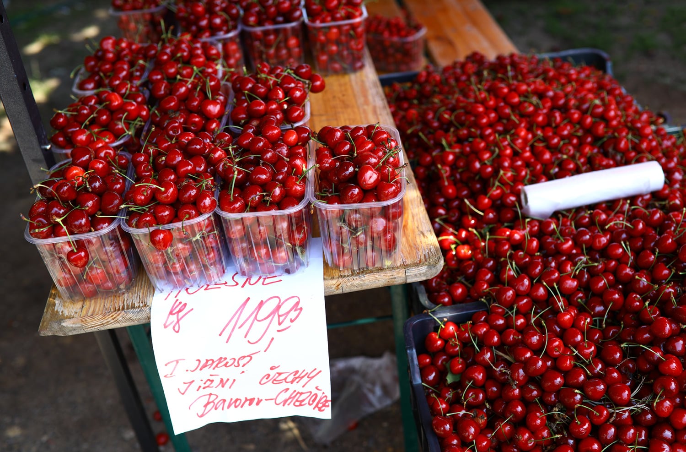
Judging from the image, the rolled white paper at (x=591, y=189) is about 20.6 cm long.
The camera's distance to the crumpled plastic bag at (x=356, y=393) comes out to 143.1 cm.
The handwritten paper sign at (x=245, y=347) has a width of 20.6 cm.
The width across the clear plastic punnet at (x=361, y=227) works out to 12.2 cm.
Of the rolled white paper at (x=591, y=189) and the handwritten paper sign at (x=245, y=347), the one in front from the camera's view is the handwritten paper sign.
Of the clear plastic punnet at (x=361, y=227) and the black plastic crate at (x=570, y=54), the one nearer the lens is the clear plastic punnet.
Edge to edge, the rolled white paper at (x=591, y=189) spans 4.4 cm.
